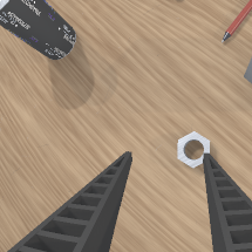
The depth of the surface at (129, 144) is 27.5cm.
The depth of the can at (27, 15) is 22.5cm.
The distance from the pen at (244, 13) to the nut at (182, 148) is 17.3cm.
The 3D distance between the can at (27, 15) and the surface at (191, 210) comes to 26.4cm.
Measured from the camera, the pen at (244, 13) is 24.1cm away.
